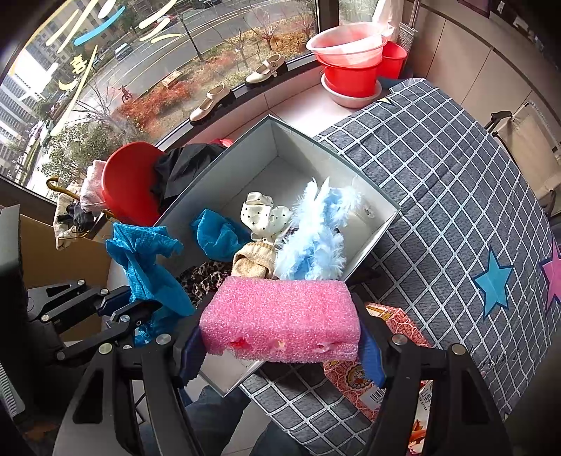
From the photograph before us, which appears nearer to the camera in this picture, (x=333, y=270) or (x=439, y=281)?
(x=333, y=270)

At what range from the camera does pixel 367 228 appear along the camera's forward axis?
296mm

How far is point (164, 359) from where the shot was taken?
0.204 ft

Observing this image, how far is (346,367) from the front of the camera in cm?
13.6

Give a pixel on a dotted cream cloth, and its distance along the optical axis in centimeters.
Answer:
(267, 217), 25.7 centimeters

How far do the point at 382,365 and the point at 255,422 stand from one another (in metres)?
0.99

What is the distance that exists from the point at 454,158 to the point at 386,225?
28.1 cm

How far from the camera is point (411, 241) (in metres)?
0.29

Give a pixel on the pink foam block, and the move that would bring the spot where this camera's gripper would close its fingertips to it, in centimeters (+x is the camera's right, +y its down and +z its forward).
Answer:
(282, 316), offset (-0.1, -0.3, -3.9)

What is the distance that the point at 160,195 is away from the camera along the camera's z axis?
0.60m

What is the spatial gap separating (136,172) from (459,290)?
842 millimetres

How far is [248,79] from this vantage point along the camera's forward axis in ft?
2.77

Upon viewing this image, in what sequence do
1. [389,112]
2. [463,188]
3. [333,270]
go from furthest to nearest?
1. [389,112]
2. [463,188]
3. [333,270]

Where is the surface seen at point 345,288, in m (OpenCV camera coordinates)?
(0.034, 0.026, 0.111)

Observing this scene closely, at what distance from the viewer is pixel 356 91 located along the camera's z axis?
858 mm

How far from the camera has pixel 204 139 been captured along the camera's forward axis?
3.175ft

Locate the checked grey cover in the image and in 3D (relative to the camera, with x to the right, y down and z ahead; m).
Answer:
(438, 168), at (0.285, -0.131, 0.303)

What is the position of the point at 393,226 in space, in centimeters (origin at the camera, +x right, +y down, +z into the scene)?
(16.8, -2.1, 29.8)

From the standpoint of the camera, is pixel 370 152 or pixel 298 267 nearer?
pixel 298 267

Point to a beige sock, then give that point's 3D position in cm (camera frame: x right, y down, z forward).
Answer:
[254,261], at (-3.2, 2.5, 24.3)

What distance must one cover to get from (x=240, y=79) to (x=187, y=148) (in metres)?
0.63
